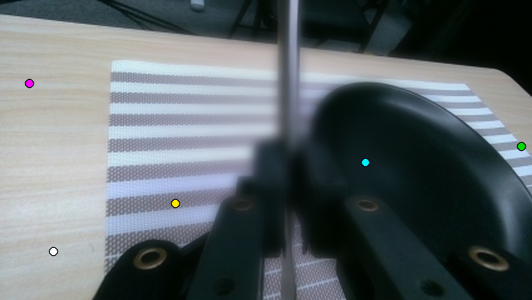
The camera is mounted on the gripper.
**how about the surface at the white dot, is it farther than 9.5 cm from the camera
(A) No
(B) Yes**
B

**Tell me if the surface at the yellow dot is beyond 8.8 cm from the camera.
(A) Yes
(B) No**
A

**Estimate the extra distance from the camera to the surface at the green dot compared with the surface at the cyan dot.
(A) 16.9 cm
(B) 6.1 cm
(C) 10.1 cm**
C

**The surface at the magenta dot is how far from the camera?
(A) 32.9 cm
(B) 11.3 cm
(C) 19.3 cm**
C

